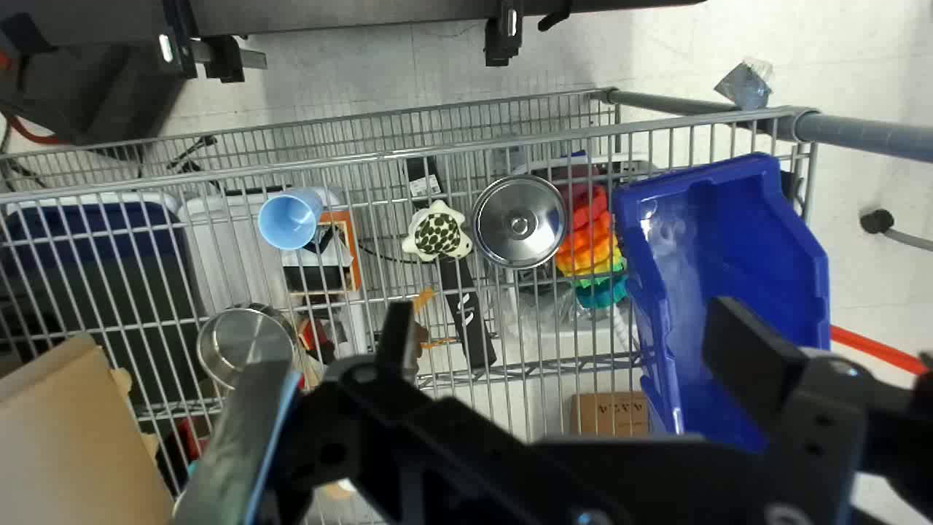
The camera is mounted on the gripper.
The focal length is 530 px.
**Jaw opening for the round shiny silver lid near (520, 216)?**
9.3 centimeters

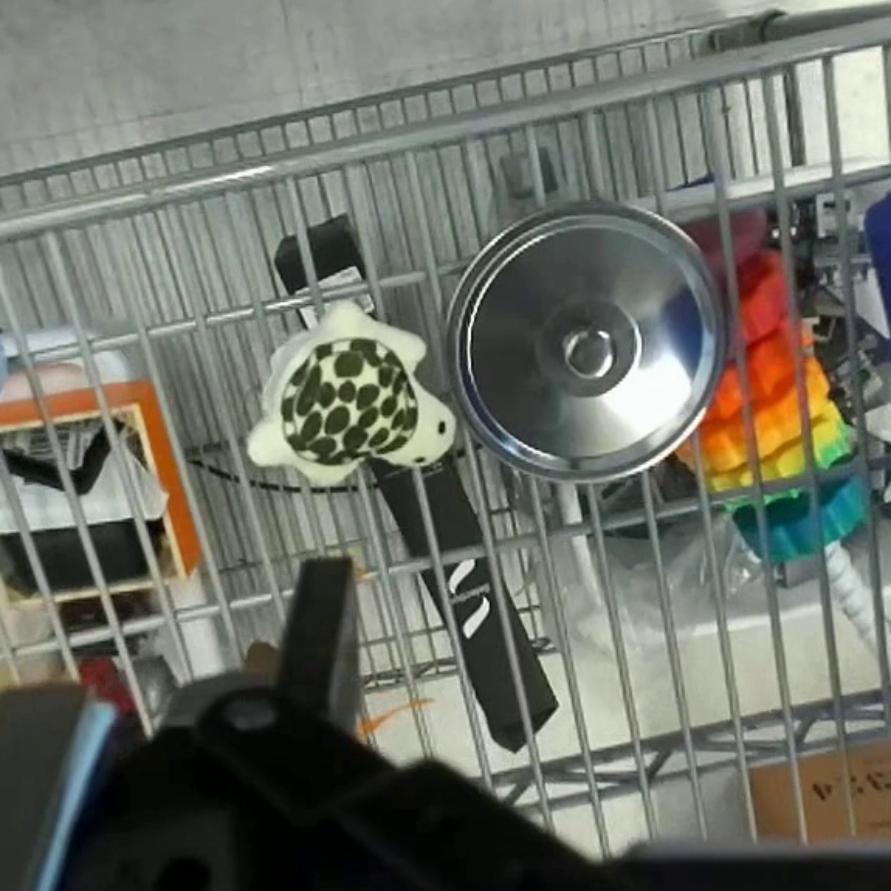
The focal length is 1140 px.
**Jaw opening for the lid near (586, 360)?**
9.2 centimeters

